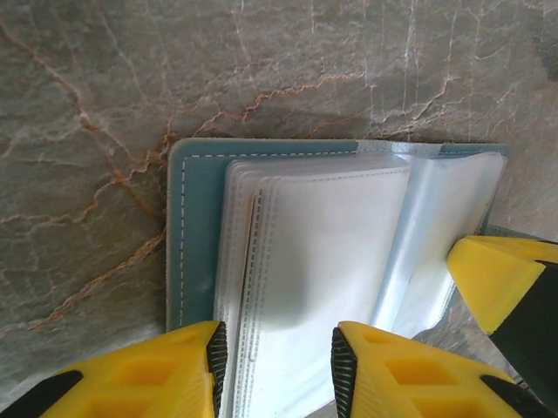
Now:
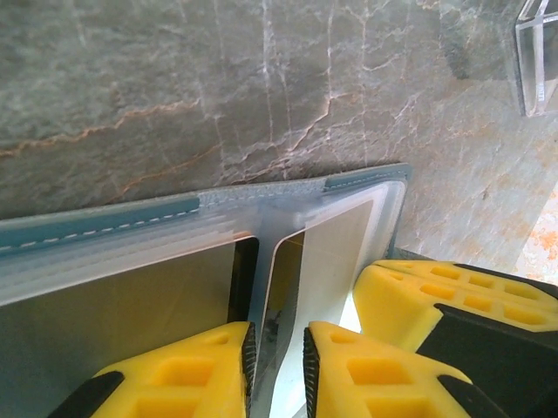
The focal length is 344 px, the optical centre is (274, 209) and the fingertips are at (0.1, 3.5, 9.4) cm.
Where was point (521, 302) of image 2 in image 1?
out of view
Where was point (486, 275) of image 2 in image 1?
out of view
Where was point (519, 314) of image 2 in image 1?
out of view
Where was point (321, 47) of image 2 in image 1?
[445, 39]
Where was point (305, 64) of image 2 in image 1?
[433, 51]
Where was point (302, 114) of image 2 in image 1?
[426, 91]
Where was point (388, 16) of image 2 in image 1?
[498, 14]
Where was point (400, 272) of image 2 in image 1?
[494, 243]
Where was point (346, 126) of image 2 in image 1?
[457, 105]
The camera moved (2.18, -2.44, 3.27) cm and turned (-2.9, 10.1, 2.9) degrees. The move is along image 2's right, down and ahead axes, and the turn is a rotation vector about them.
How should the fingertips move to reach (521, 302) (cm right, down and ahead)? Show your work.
In image 1: out of view, so can't triangulate
Depth by eye ≈ 11.2 cm
Right of the camera = (x - centre x) · depth / focal length = (521 - 274) · 11.2 / 344 = 8.0 cm
Down from the camera = (y - centre y) · depth / focal length = (302 - 209) · 11.2 / 344 = 3.0 cm
Offset = (right, down, depth) - fingertips = (8.0, 3.0, 11.2) - (0.1, 3.5, 9.4) = (7.9, -0.5, 1.8) cm
Is that point where the fingertips would close? no
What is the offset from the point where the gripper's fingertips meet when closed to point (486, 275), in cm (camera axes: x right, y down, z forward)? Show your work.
In image 1: out of view, so can't triangulate
Depth by eye ≈ 13.1 cm
Right of the camera = (x - centre x) · depth / focal length = (486 - 274) · 13.1 / 344 = 8.1 cm
Down from the camera = (y - centre y) · depth / focal length = (275 - 209) · 13.1 / 344 = 2.5 cm
Offset = (right, down, depth) - fingertips = (8.1, 2.5, 13.1) - (0.1, 3.5, 9.4) = (8.0, -1.0, 3.7) cm
Is that point where the fingertips would close? no
